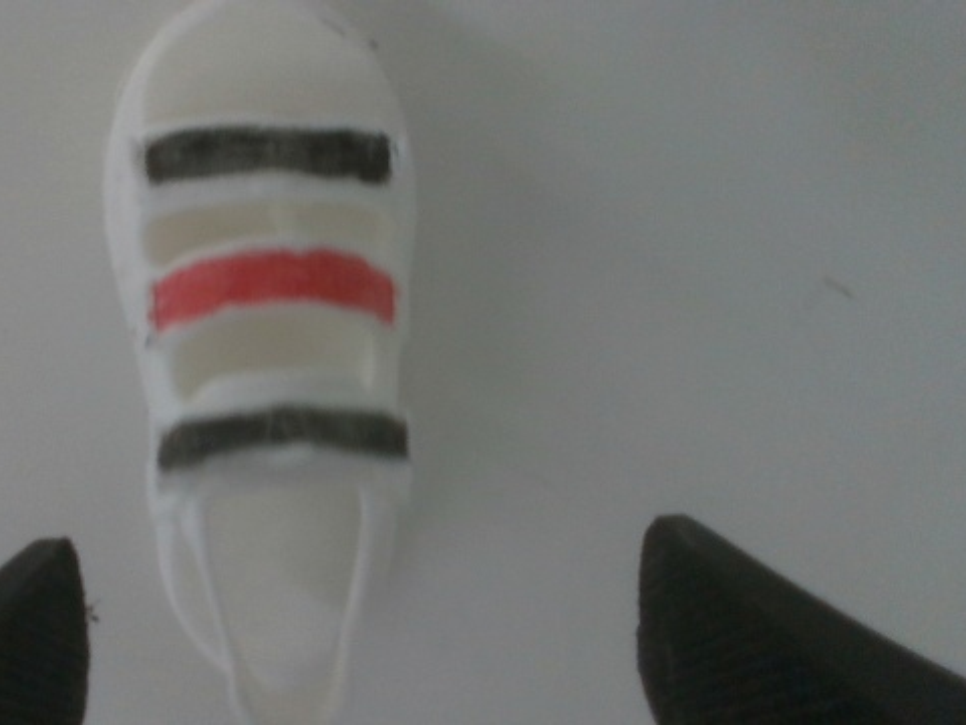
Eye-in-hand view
Is the shoe at [258, 168] left or right of the gripper, and by how much?
-> 19 mm to the left
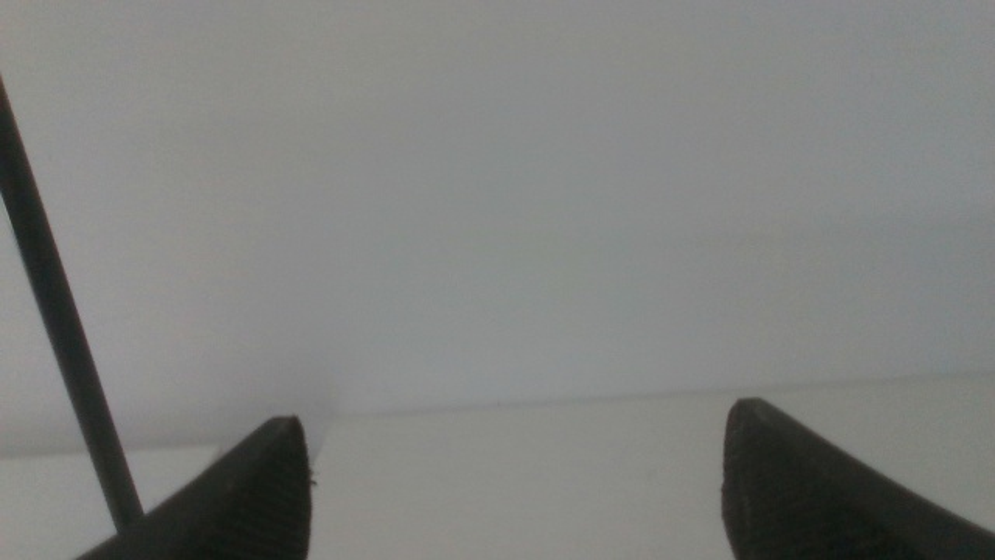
Is the black pole at [22, 199] left or right of the gripper, and by how much?
Options: 230 mm to the right | 230 mm to the left
-> 230 mm to the left
